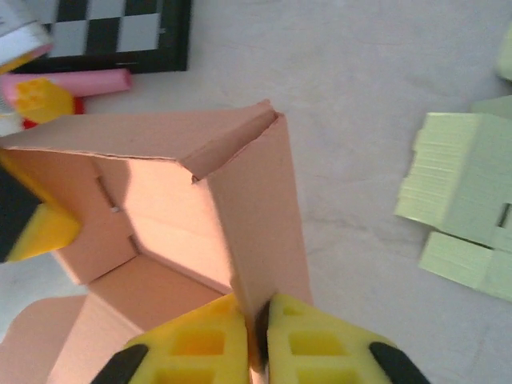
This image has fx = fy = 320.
Once the photo is flipped top to bottom, which side of the frame holds the pink cylinder at pixel (88, 83), right or left?
Answer: left
If I flick the black-and-white checkerboard at pixel (136, 35) sideways toward whichever left-or-right border of the image is closest, does it go right or left?
Answer: left
